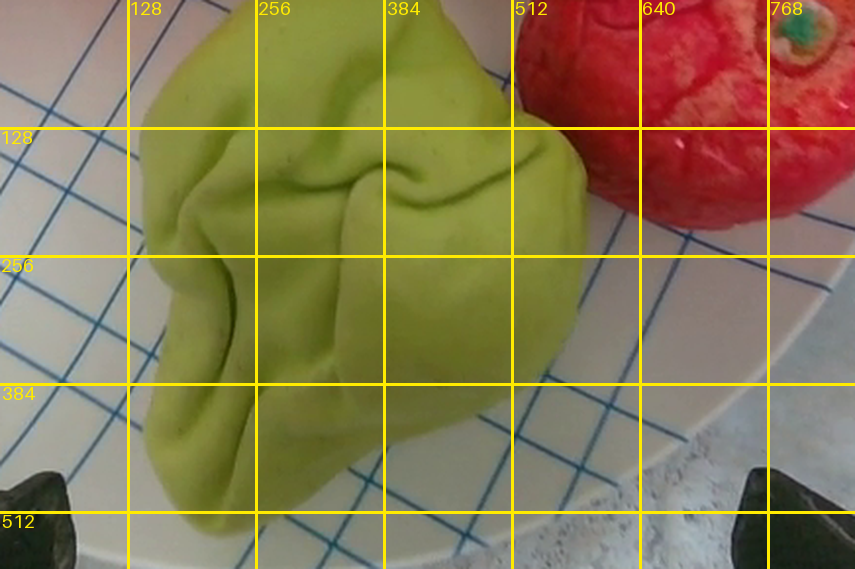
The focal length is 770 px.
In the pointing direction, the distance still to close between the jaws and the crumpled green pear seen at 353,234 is 9 mm.
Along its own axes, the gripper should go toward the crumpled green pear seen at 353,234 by 6 mm to the left and 34 mm up.
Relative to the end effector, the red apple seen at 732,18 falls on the right.
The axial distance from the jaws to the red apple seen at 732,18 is 25 mm.
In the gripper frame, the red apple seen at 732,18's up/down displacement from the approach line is 56 mm up.
